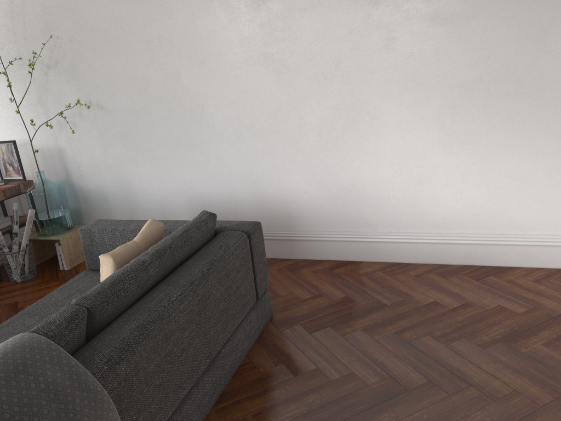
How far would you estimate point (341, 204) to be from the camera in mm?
3729

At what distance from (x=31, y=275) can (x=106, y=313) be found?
275 centimetres

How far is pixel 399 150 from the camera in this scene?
345 centimetres

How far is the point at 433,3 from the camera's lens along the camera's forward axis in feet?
10.1

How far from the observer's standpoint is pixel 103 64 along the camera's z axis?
3.98 m

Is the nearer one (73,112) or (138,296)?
(138,296)

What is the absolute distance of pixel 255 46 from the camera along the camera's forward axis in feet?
11.6

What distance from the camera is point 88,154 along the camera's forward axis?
4.33 metres

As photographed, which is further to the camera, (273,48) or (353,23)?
(273,48)

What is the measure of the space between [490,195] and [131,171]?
2.90m

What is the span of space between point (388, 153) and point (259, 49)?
1.20 meters

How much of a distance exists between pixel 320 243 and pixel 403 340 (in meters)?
1.31

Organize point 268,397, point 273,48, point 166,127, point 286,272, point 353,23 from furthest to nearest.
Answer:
point 166,127 > point 286,272 > point 273,48 > point 353,23 > point 268,397

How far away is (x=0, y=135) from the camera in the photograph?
4.58 meters

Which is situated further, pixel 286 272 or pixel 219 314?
pixel 286 272

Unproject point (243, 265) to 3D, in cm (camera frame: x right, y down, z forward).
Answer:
(-21, 25, 271)

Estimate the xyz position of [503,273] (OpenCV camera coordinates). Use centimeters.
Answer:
(154, 36, 336)

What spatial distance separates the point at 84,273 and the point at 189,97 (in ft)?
5.19

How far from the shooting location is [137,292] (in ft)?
6.81

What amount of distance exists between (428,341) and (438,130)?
145 centimetres

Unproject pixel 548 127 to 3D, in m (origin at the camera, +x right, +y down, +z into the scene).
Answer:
(1.72, -0.60, 3.11)

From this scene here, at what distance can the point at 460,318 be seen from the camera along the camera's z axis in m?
2.87

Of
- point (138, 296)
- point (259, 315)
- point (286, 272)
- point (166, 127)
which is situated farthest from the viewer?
point (166, 127)
